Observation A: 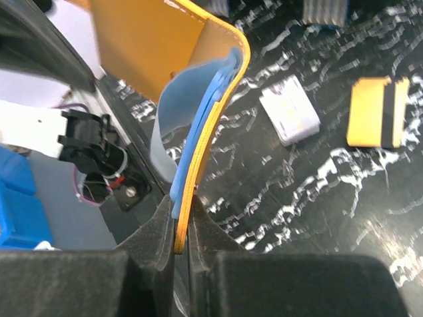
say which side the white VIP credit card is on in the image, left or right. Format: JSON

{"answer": "right"}

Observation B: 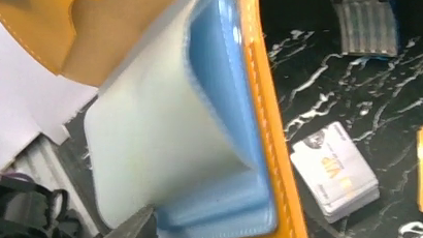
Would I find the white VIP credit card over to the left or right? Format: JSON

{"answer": "right"}

